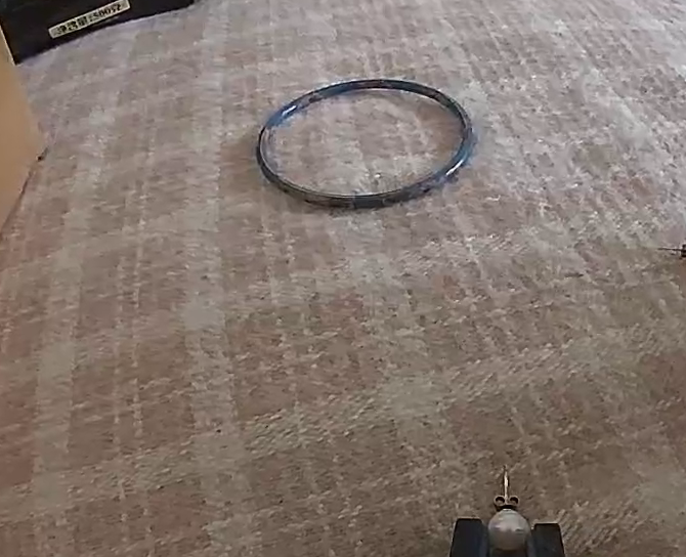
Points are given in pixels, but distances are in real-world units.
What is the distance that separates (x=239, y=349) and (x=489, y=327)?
0.062 m

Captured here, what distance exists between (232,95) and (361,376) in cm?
13.8

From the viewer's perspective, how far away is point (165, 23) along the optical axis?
29.7 centimetres

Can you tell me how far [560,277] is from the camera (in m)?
0.156

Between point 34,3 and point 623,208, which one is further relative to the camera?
point 34,3

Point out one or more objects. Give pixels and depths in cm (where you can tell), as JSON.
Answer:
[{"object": "blue bangle", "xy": [363, 142]}, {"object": "pearl earring", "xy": [507, 529], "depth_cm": 11.2}]

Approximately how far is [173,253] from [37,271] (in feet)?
0.166

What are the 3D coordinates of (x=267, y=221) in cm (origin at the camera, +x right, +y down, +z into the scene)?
(-2.2, -1.7, 18.4)

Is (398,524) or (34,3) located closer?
(398,524)

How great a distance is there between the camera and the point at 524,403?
0.134m

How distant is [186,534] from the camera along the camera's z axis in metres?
0.126

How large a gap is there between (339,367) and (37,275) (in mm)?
109

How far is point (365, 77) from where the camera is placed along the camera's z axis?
232mm

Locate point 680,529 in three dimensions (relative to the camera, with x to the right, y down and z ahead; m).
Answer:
(0.069, 0.051, 0.109)

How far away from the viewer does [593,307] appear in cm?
14.9

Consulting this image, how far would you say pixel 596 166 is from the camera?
0.604 ft

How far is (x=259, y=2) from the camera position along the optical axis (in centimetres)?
29.4

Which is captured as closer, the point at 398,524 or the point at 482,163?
the point at 398,524
